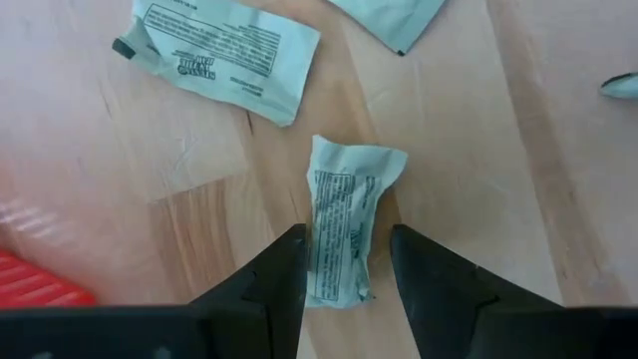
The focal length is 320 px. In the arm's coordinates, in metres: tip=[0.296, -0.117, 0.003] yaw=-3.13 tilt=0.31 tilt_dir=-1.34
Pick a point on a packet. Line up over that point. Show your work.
Packet: at (353, 171)
Going straight down, the gripper lands at: (351, 238)
Error right in the image ≈ 0.001 m
Error up in the image ≈ 0.023 m
Image right, in the arm's axes = (cos(yaw), sin(yaw)) = (cos(-3.13), sin(-3.13)) = (-1.000, -0.012)
Image up, in the arm's axes = (-sin(yaw), cos(yaw)) = (0.012, -1.000)
Move = error right * image right + error up * image up = 0.001 * (-1.000, -0.012) + 0.023 * (0.012, -1.000) = (-0.001, -0.023) m
New position = tip + move = (0.296, -0.117) + (-0.001, -0.023) = (0.295, -0.140) m
Distance to move = sqrt((-0.001)^2 + (-0.023)^2) = 0.023 m
Lined up to begin with (within 0.02 m)? 0.023 >= 0.02, so no
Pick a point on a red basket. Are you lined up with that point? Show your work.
Red basket: at (32, 288)
Going straight down, the gripper lands at: (351, 238)
Error right in the image ≈ -0.104 m
Error up in the image ≈ -0.016 m
Image right, in the arm's axes = (cos(yaw), sin(yaw)) = (cos(-3.13), sin(-3.13)) = (-1.000, -0.012)
Image up, in the arm's axes = (-sin(yaw), cos(yaw)) = (0.012, -1.000)
Move = error right * image right + error up * image up = -0.104 * (-1.000, -0.012) + (-0.016) * (0.012, -1.000) = (0.104, 0.017) m
New position = tip + move = (0.296, -0.117) + (0.104, 0.017) = (0.400, -0.100) m
Distance to move = sqrt(0.104^2 + 0.017^2) = 0.105 m
Lined up (within 0.02 m)? 0.105 >= 0.02, so no
